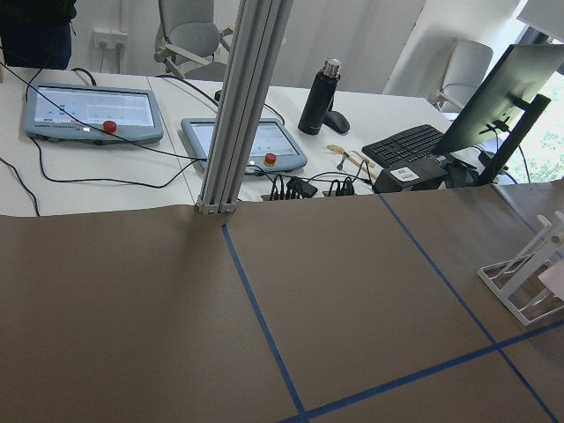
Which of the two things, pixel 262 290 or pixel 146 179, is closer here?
pixel 262 290

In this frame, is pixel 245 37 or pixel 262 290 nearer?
pixel 245 37

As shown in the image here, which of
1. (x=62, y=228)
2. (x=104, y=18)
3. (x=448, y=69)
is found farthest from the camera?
(x=448, y=69)

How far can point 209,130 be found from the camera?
3.552 feet

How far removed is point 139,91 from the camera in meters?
1.11

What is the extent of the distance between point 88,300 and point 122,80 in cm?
83.7

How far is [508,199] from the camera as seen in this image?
1118mm

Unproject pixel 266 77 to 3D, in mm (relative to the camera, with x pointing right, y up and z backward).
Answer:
(-23, 195, -584)

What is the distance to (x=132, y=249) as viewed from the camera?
636 millimetres

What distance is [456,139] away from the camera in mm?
1117

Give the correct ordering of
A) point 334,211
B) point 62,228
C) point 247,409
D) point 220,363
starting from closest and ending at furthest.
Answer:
point 247,409 → point 220,363 → point 62,228 → point 334,211

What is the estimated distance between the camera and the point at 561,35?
2.25 meters

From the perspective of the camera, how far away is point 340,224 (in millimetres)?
830

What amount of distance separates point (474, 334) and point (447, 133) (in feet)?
1.83

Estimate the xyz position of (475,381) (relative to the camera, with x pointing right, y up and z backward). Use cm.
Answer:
(30.3, -26.2, -64.1)

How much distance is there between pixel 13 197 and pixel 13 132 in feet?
0.70

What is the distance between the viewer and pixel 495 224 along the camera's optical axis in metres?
1.00

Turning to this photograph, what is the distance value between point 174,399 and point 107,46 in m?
2.29

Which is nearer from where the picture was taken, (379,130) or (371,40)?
(379,130)

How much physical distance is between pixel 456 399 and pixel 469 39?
2.44 m

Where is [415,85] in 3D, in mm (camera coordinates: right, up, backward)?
(828, 797, -2551)

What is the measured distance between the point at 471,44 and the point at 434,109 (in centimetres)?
89.3

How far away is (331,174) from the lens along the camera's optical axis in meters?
1.15
